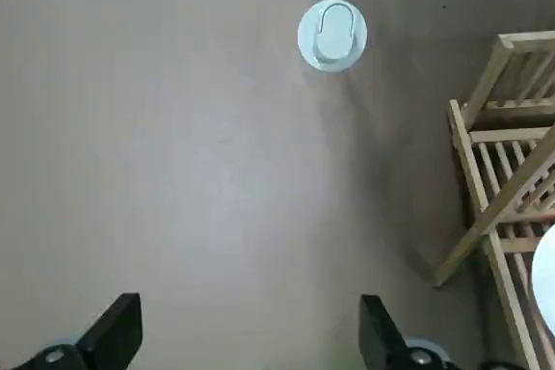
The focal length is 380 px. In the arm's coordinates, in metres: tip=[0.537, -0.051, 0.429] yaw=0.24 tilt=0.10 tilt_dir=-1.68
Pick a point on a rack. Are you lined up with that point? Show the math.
Rack: pixel (516, 194)
Where the gripper would land: (281, 150)
Error right in the picture ~ 0.240 m
Error up in the picture ~ -0.016 m
Picture right, in the arm's axes = (cos(yaw), sin(yaw)) = (cos(0.24), sin(0.24)) = (0.971, 0.238)
Picture up, in the arm's axes = (-sin(yaw), cos(yaw)) = (-0.238, 0.971)
Move = error right * picture right + error up * picture up = 0.240 * (0.971, 0.238) + (-0.016) * (-0.238, 0.971) = (0.237, 0.042) m
New position = tip + move = (0.537, -0.051) + (0.237, 0.042) = (0.774, -0.009) m
Distance to move = sqrt(0.237**2 + 0.042**2) = 0.241 m
Lined up (within 0.02 m)? 0.241 >= 0.02, so no
